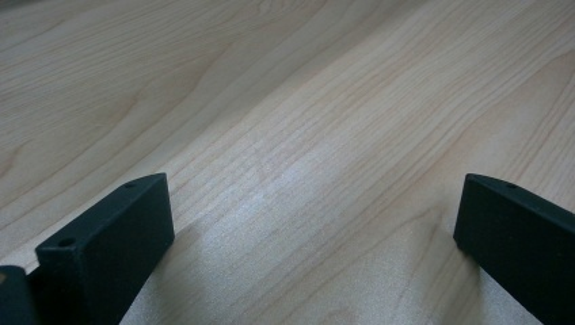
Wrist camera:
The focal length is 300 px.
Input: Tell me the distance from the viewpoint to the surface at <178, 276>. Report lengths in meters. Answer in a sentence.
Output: The distance between the lens and the surface at <178, 276> is 0.105 m.
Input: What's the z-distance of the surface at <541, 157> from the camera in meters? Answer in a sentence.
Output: In camera coordinates, the surface at <541, 157> has a depth of 0.153 m.
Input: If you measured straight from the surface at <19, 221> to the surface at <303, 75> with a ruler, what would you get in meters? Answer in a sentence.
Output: In the real scene, the surface at <19, 221> and the surface at <303, 75> are separated by 0.169 m, point to point.
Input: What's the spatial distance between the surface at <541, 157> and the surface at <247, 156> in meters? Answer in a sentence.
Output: The distance from the surface at <541, 157> to the surface at <247, 156> is 0.154 m.
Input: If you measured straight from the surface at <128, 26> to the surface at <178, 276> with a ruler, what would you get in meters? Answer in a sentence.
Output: In the real scene, the surface at <128, 26> and the surface at <178, 276> are separated by 0.217 m, point to point.
